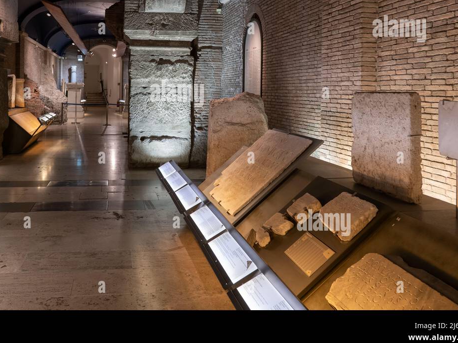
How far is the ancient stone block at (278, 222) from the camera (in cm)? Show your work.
Edges: (286, 216), (271, 232)
Actual size ≈ 17.4 cm
Size in pixels = √((286 - 271)² + (232 - 216)²) = 22 px
Focal length ≈ 380 px
Depth = focal length × actual size / size in pixels = 380 × 17.4 / 22 = 300.5 cm
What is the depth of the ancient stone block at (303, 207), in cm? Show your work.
Edges: (290, 217), (317, 198)
Actual size ≈ 25.6 cm
Size in pixels = √((317 - 290)² + (217 - 198)²) = 33 px
Depth = focal length × actual size / size in pixels = 380 × 25.6 / 33 = 294.8 cm
